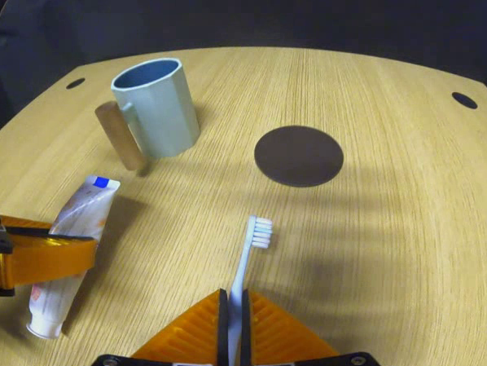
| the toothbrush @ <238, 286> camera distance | 151 mm. |
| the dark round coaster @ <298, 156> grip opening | 92 mm. |
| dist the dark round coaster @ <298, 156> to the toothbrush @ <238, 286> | 158 mm. |
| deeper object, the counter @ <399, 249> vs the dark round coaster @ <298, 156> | The dark round coaster. |
